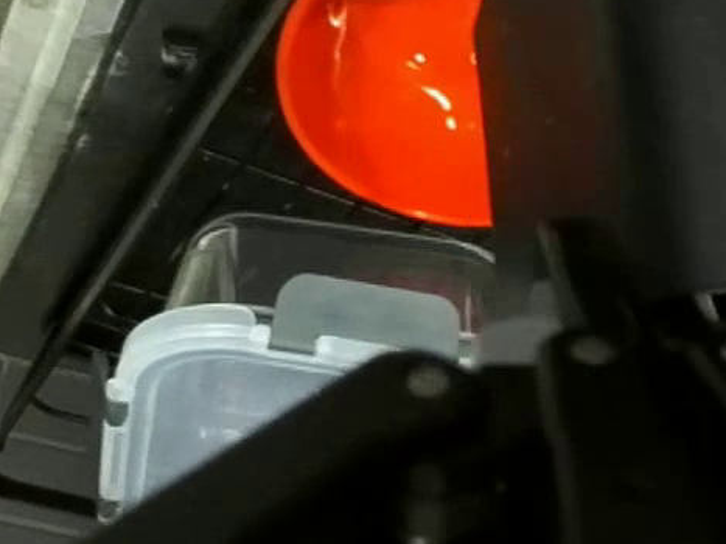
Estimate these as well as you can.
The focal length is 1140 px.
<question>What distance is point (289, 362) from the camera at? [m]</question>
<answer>0.361</answer>
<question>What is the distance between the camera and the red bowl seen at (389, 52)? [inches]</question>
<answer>15.0</answer>
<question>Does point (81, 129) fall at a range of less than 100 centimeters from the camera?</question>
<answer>yep</answer>
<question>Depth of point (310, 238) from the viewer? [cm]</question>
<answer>40.9</answer>
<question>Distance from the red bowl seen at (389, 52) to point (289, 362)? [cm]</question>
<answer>11.0</answer>
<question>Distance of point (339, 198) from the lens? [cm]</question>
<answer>42.5</answer>
